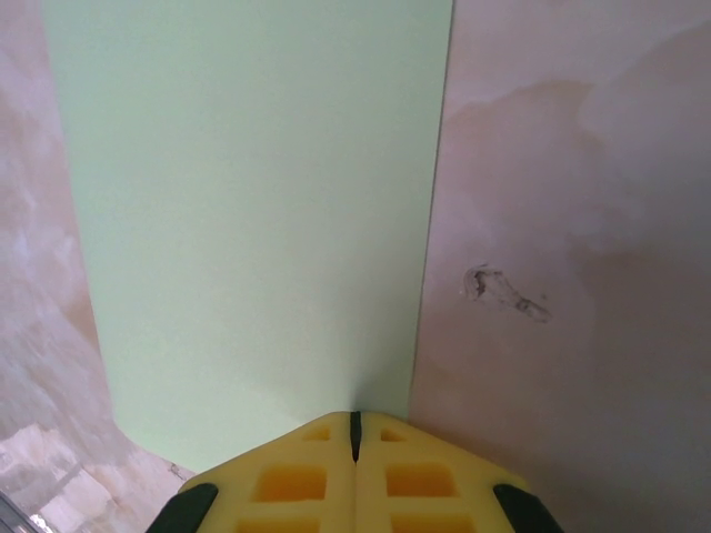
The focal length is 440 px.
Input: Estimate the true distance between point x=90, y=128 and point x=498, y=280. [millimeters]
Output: 107 mm
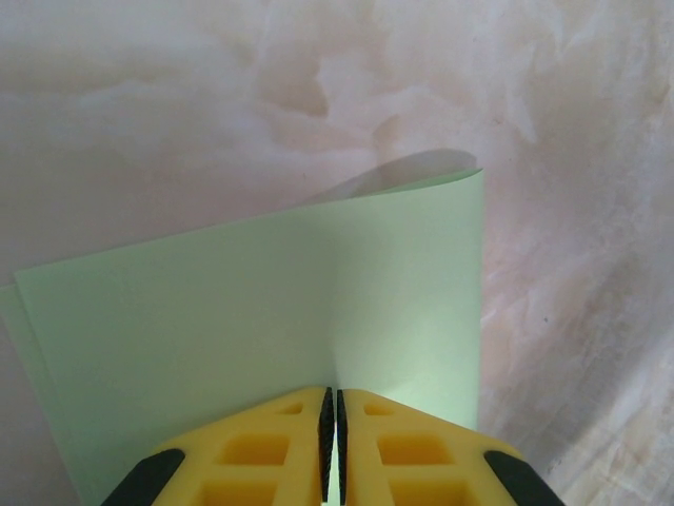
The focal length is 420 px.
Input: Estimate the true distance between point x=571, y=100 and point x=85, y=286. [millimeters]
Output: 132 mm
